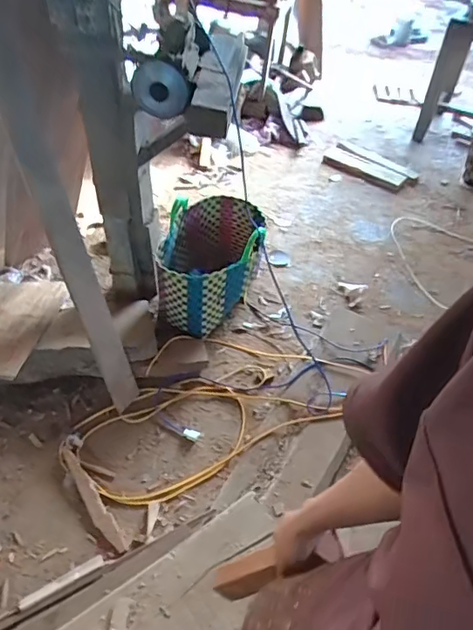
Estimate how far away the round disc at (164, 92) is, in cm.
123.5
